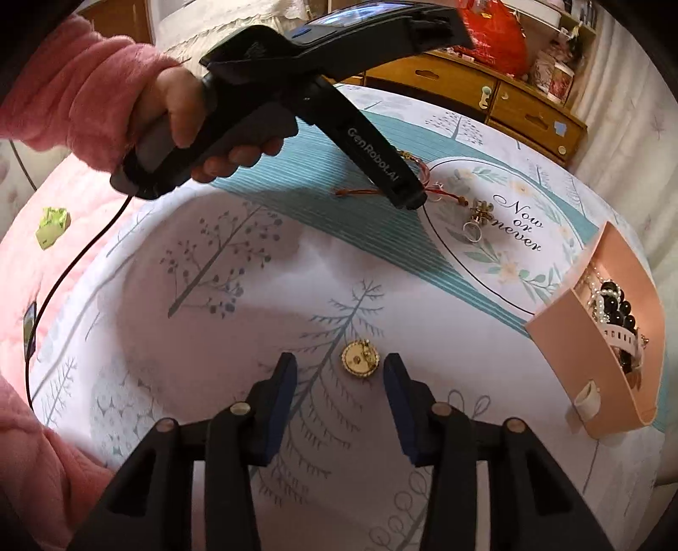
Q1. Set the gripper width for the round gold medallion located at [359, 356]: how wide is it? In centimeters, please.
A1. 1.9 cm

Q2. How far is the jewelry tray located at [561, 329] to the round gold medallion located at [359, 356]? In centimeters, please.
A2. 12.1 cm

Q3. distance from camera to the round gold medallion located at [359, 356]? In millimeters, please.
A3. 130 mm

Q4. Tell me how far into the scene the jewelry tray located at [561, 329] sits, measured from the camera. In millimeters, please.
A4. 109 mm

